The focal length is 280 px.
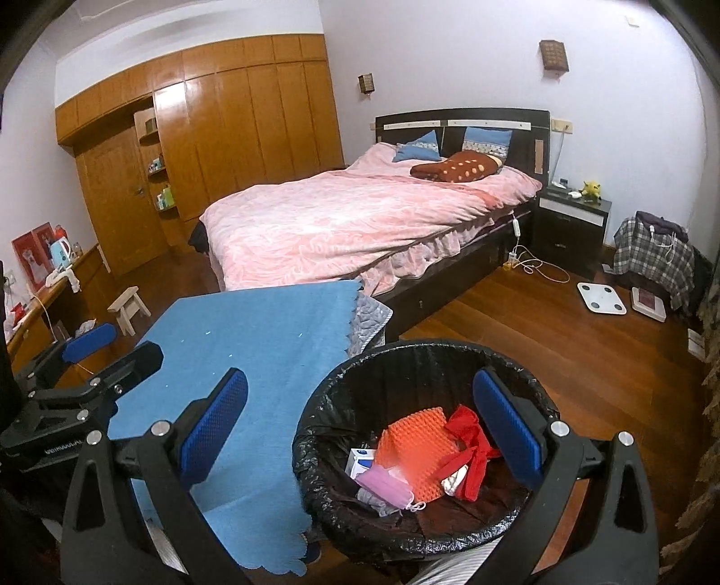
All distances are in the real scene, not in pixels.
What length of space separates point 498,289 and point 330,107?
127.52 inches

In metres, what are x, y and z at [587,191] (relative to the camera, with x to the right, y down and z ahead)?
(1.494, -0.687, 1.263)

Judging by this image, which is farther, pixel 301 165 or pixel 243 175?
pixel 301 165

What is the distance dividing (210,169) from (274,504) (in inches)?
130.75

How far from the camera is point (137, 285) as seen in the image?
7.540 ft

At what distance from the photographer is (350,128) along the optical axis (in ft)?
10.209

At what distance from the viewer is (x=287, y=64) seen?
8.090ft

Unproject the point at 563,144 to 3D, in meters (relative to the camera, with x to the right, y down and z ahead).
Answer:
(1.411, -1.055, 1.315)

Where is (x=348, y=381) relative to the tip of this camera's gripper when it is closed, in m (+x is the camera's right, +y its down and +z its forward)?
(-0.020, 0.094, 0.274)

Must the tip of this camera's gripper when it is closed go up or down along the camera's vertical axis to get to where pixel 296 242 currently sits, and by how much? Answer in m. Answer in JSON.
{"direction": "up", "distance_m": 0.217}

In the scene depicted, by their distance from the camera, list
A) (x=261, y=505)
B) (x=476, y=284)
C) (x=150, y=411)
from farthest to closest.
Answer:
(x=476, y=284) > (x=150, y=411) > (x=261, y=505)

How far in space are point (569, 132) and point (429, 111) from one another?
130.8cm

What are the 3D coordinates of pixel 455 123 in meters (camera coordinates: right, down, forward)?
(0.805, -1.469, 1.921)

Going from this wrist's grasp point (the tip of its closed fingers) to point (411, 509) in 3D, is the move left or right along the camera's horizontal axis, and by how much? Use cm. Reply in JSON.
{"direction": "right", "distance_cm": 6.6}

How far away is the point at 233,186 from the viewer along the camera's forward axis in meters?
2.854

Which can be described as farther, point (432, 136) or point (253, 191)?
point (432, 136)

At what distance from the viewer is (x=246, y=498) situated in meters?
0.256

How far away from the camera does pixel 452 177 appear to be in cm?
145.6

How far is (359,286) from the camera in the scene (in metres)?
0.651

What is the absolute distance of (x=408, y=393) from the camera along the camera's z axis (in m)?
0.437

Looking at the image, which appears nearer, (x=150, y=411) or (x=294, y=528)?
(x=294, y=528)

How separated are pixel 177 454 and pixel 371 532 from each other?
23.7cm

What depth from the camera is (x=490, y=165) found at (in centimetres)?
153.1

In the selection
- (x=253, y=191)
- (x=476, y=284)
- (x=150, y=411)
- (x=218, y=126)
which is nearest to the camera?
(x=150, y=411)

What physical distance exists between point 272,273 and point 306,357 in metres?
0.437

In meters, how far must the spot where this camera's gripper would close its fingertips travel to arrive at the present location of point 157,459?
0.098

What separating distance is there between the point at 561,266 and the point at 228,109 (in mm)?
3575
